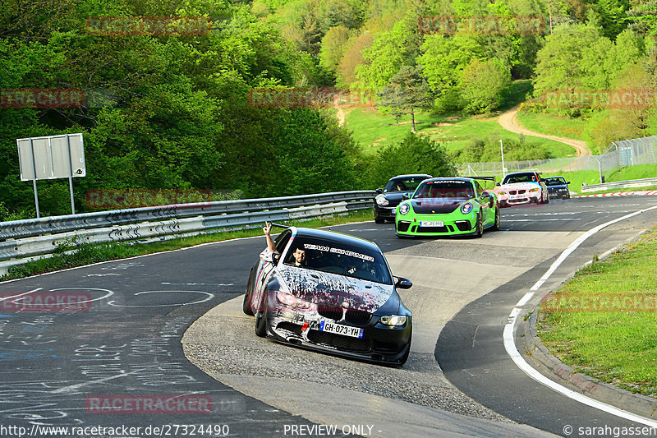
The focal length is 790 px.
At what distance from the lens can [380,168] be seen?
48.5 m

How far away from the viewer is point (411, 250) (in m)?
19.5

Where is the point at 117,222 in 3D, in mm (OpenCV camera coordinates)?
(-5311, 83, 20016)

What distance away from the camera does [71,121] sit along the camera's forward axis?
33.8 meters

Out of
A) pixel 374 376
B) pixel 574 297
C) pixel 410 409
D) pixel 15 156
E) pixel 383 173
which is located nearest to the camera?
pixel 410 409

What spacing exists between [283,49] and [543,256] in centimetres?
5184

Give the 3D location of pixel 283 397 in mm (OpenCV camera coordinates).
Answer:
(-392, 1560, 6949)

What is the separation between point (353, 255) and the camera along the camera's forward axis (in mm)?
10328

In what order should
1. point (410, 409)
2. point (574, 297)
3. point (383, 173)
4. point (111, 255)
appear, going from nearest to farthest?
point (410, 409)
point (574, 297)
point (111, 255)
point (383, 173)

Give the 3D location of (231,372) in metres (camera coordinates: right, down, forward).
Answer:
(-0.96, 1.51, 7.82)

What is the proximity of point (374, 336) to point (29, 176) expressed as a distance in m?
13.4

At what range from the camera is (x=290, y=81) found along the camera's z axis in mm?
67438

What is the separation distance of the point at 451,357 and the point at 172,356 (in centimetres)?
375

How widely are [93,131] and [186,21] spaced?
16.9 meters

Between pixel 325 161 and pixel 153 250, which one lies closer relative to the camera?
pixel 153 250

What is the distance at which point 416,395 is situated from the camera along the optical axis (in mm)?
7812

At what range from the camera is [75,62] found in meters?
34.9

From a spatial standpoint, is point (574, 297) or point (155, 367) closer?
point (155, 367)

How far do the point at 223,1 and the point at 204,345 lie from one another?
61.0 metres

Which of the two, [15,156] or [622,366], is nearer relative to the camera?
[622,366]

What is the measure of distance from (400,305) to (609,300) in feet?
14.3

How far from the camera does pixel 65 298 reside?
495 inches

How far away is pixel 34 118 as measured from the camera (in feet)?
104
